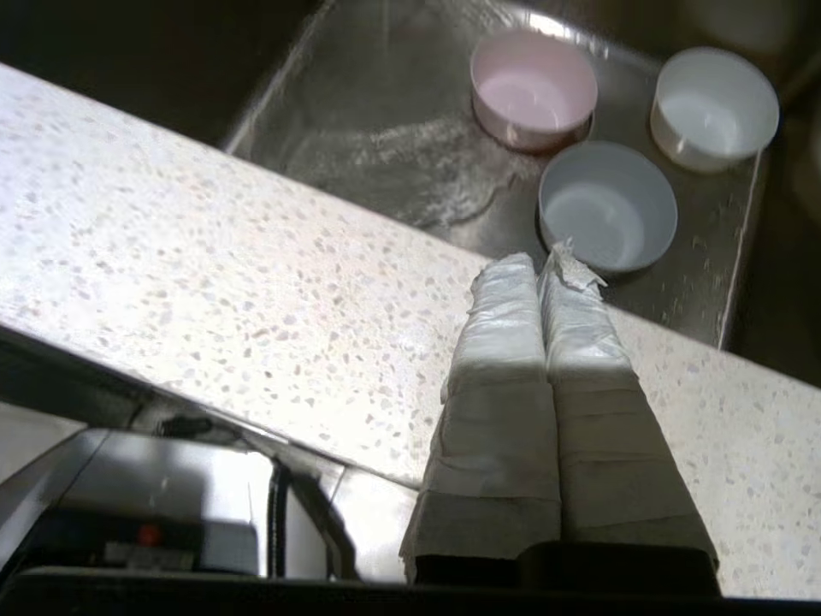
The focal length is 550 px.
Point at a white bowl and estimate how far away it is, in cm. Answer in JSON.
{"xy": [717, 105], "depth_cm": 53.5}
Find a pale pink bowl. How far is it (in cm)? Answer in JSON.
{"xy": [534, 84], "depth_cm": 53.5}
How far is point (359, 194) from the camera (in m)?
0.485
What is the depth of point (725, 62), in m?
0.523
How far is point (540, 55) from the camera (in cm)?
53.0
